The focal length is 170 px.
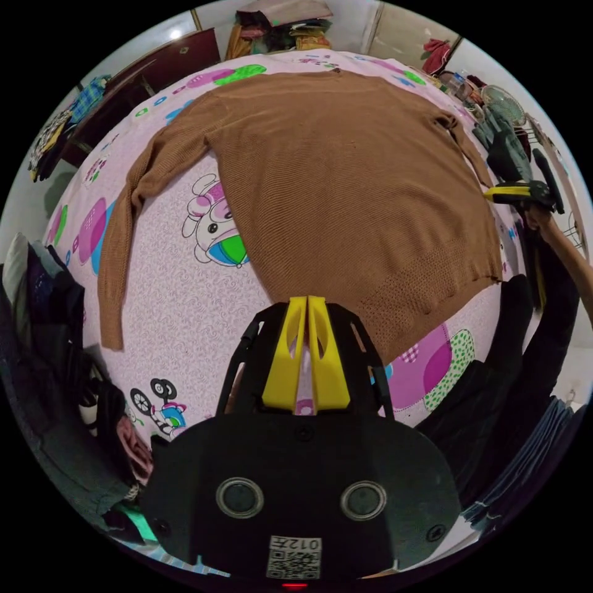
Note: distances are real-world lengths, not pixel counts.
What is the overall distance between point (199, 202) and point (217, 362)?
0.701ft

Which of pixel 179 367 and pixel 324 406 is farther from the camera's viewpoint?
pixel 179 367

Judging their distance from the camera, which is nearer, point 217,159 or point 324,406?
point 324,406

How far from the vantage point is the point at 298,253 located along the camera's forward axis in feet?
0.628

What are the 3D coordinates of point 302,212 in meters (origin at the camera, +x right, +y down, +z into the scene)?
(0.003, -0.105, 0.191)

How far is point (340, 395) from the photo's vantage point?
0.064m

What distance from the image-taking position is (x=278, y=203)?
189 millimetres

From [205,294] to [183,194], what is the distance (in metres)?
0.155

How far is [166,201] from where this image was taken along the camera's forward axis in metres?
0.189

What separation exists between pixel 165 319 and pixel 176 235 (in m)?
0.115

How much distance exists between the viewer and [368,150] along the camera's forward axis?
0.640 ft

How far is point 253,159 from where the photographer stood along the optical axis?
0.184 m

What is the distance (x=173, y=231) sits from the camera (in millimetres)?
191

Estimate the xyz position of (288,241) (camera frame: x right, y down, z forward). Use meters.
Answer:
(-0.014, -0.067, 0.191)

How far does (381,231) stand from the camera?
19.6 centimetres

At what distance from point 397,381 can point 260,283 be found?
0.750 ft

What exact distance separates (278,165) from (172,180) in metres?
0.167

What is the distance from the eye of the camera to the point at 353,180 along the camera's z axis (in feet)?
0.634

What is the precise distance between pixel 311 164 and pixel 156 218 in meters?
0.236

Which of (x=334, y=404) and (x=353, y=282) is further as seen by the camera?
(x=353, y=282)

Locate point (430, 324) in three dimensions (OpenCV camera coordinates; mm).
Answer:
(186, 34, 207)
